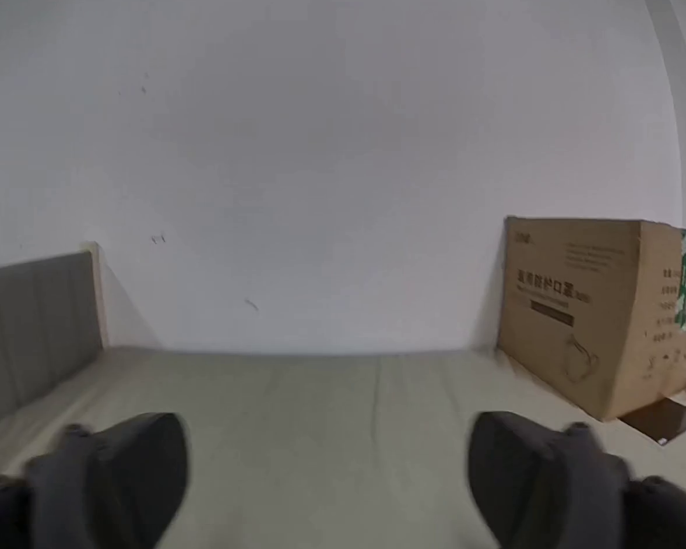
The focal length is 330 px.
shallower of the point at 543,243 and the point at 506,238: point at 543,243
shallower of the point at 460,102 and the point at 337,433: point at 337,433
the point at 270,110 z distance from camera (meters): 1.001
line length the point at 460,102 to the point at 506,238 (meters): 0.530
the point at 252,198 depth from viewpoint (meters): 1.045
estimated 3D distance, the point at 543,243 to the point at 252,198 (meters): 0.960
